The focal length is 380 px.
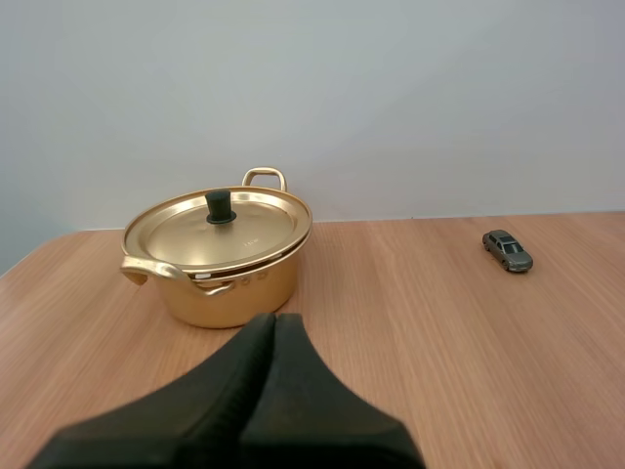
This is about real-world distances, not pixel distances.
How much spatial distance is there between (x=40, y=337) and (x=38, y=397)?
0.07 metres

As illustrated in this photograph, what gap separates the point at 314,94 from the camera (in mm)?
425

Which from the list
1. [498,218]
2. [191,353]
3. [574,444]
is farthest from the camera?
[498,218]

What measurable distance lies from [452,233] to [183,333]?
0.32 m

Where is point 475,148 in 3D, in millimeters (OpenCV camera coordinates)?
(189, -104, 459)

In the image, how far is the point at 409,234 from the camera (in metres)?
0.47

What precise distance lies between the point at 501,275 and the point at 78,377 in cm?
38.8

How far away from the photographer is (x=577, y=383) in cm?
26.7

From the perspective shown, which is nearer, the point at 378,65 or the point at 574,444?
the point at 574,444

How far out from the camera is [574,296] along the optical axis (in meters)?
0.35

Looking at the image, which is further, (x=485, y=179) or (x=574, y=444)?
(x=485, y=179)

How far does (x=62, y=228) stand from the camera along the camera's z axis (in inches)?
19.88

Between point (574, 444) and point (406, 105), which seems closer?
point (574, 444)

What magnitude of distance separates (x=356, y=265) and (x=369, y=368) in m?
0.14

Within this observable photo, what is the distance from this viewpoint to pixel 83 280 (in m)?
0.41

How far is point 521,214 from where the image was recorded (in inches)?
19.68

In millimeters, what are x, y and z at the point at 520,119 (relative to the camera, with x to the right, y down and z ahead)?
(236, -134, 442)

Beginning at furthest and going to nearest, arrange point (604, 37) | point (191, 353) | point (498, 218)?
point (498, 218) → point (604, 37) → point (191, 353)

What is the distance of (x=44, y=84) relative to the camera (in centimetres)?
41.4

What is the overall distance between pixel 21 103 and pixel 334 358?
0.44 metres

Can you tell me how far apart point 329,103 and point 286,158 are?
83 mm

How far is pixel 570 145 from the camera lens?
0.46m

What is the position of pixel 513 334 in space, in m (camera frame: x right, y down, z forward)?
(0.159, 0.083, 0.311)
